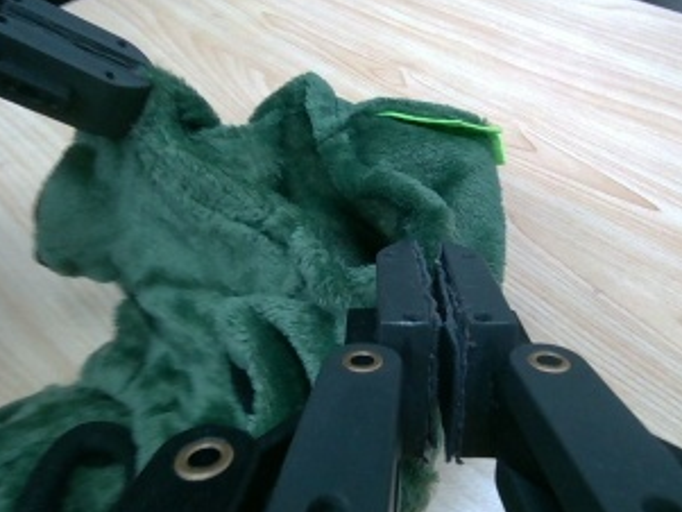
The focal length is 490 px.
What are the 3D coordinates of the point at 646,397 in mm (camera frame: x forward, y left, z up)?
(184, -121, -56)

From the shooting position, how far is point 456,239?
5.35 inches

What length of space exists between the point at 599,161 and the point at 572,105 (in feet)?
0.165

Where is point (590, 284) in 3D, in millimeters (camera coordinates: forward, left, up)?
(217, -114, -13)

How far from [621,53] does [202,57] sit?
0.972ft

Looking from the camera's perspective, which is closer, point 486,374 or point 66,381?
point 486,374

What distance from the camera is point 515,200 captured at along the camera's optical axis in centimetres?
25.2

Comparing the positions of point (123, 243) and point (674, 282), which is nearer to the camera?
point (123, 243)

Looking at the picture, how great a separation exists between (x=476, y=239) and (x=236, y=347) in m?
0.071

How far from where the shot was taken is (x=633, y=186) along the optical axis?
246mm

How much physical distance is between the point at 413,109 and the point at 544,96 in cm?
18.3

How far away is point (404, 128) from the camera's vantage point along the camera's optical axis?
0.152 metres

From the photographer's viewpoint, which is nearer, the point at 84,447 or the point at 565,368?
the point at 565,368

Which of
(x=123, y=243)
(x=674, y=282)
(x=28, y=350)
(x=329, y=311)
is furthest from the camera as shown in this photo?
(x=28, y=350)

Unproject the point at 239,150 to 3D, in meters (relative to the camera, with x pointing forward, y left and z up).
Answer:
(0.168, 0.034, 0.035)

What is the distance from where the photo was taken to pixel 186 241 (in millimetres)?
161

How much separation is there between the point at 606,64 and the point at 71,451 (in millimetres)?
356

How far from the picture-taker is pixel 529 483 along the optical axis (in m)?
0.064

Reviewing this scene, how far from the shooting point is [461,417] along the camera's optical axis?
3.06 inches

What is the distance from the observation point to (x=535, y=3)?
0.363 metres

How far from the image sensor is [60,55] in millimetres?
140

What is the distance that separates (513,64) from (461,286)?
0.286 meters

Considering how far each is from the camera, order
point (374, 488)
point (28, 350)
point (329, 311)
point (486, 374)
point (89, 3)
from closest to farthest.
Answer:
point (374, 488)
point (486, 374)
point (329, 311)
point (28, 350)
point (89, 3)
